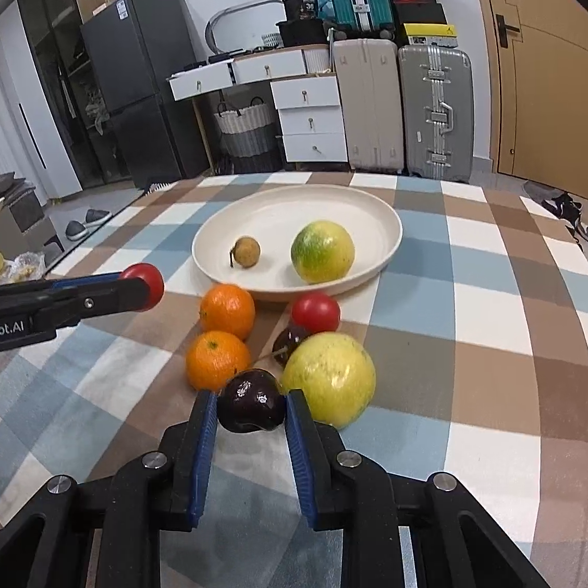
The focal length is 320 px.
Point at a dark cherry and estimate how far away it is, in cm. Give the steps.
Position in the image: (249, 402)
Edge pixels: (247, 371), (254, 430)
Size in the image = √((254 - 247)² + (430 - 371)²) = 59 px
Physical size ≈ 2.3 cm
Depth = focal length · physical size / size in the image = 320 · 2.3 / 59 = 12.5 cm
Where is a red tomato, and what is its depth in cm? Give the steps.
Position in the image: (316, 310)
Edge pixels: (291, 312), (340, 312)
Size in the image = 340 - 291 = 49 px
Physical size ≈ 3.2 cm
Depth = focal length · physical size / size in the image = 320 · 3.2 / 49 = 20.9 cm
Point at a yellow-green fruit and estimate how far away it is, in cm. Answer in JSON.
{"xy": [333, 371], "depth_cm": 14.1}
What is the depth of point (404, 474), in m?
0.138
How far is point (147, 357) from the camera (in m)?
0.240
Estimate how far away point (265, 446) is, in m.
0.169
